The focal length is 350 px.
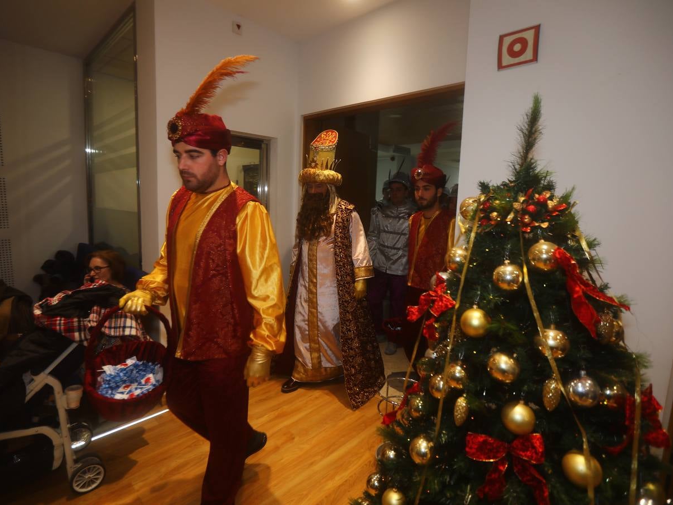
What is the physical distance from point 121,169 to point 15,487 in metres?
2.71

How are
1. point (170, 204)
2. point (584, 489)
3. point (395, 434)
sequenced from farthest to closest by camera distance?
1. point (170, 204)
2. point (395, 434)
3. point (584, 489)

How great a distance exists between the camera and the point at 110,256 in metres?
2.50

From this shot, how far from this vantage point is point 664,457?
1.49 m

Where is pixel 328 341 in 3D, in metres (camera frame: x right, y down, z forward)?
(-0.06, 0.69, 2.69)

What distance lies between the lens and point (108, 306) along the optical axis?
1755 mm

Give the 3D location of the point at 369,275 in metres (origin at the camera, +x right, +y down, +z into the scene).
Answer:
(0.24, 0.17, 2.56)

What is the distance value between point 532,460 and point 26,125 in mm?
5307

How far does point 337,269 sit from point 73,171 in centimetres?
379

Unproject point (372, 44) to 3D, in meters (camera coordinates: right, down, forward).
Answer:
(0.30, -1.73, 2.91)

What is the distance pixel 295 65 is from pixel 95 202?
2.88 m

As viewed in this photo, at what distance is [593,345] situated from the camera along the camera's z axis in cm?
109

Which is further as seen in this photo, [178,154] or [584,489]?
[178,154]

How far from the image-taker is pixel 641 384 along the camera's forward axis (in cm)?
108

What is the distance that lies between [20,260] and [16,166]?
3.41ft

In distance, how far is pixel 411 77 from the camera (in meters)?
2.67

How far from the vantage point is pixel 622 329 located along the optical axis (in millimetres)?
1054

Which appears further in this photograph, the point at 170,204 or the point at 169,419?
the point at 169,419

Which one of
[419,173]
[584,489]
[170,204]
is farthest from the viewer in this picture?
[419,173]

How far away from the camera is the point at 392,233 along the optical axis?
11.4 ft

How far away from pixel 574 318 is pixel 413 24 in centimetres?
247

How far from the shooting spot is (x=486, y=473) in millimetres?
1071

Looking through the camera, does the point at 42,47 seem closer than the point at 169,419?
No
